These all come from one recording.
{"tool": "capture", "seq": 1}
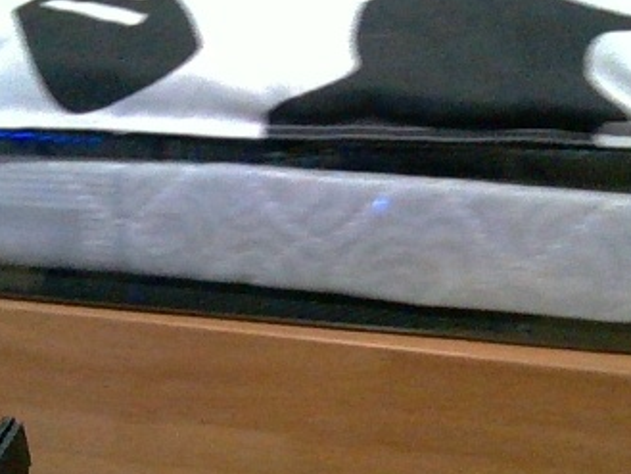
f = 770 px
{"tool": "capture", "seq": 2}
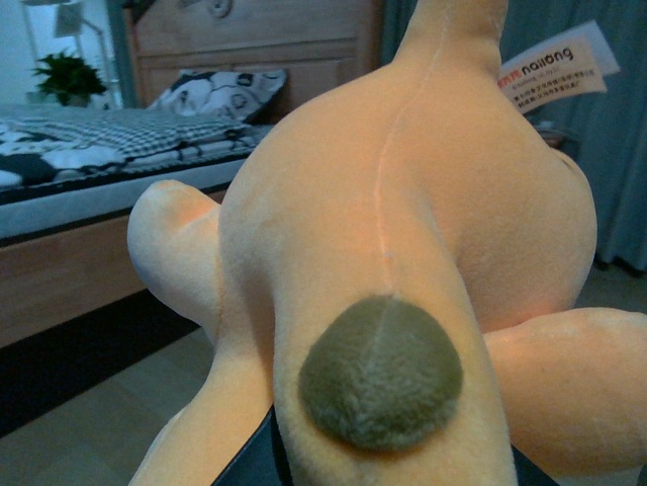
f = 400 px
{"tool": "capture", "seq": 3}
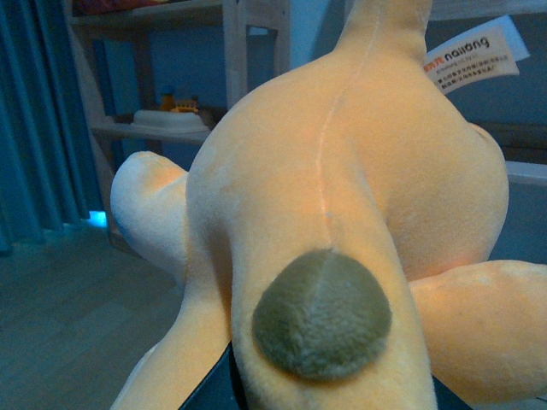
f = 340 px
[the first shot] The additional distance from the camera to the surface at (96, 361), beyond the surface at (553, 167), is 5.2 cm.
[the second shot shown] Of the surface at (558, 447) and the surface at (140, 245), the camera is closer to the surface at (558, 447).
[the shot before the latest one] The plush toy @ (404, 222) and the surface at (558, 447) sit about 6.5 cm from each other.
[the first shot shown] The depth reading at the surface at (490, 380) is 27.4 cm.
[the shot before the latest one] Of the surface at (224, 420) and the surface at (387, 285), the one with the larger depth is the surface at (224, 420).
